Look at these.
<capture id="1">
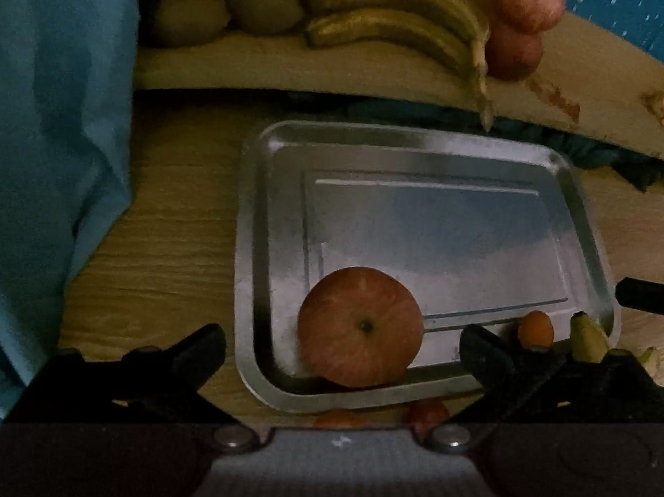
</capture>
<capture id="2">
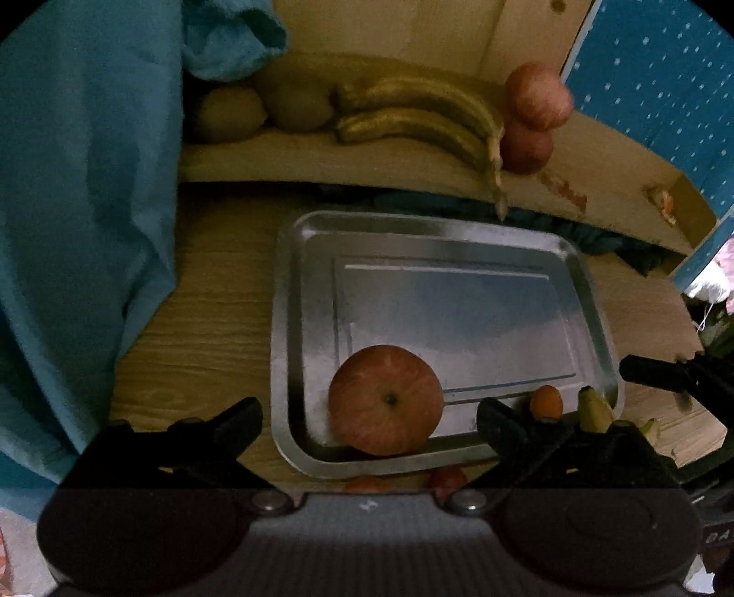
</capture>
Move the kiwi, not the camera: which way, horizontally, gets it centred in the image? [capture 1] Right
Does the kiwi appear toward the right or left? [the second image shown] Left
